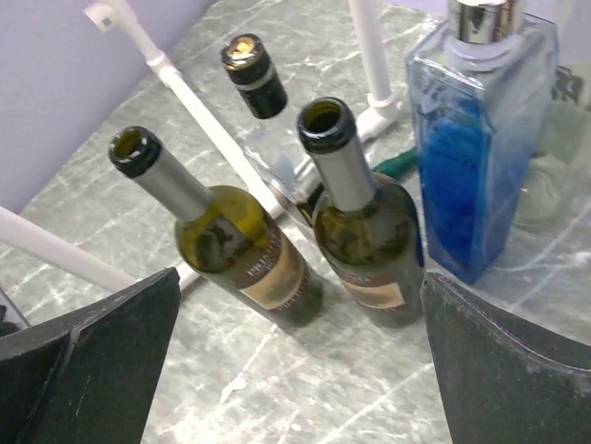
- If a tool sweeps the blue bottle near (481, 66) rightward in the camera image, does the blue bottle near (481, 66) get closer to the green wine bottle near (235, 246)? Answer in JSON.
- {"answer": "no"}
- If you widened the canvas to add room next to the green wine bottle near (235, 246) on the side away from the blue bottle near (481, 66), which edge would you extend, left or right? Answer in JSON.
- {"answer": "left"}
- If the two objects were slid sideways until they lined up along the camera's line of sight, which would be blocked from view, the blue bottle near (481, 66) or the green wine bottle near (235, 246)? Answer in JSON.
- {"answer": "the green wine bottle"}
